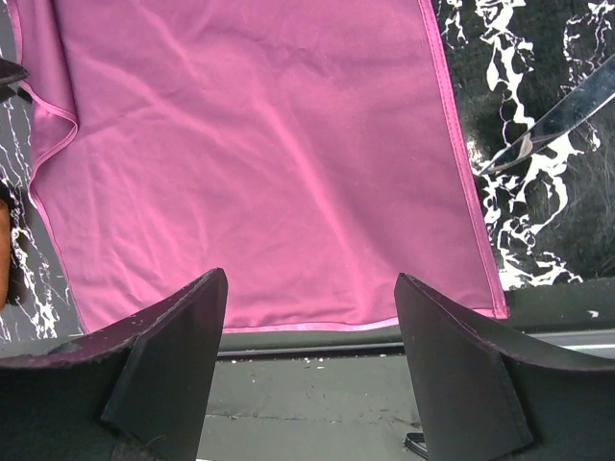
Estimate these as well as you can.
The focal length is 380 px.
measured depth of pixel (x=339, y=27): 26.8 cm
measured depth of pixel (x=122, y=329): 8.9 cm
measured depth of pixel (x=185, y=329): 10.5 cm
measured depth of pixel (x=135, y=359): 7.6 cm
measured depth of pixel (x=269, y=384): 36.6 cm
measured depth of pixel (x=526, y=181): 24.0 cm
